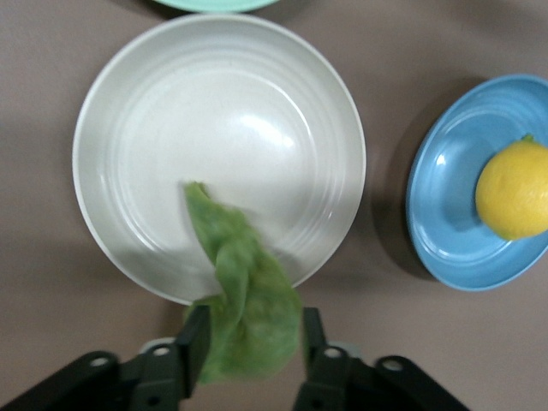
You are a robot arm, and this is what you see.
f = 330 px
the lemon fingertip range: 250 mm.
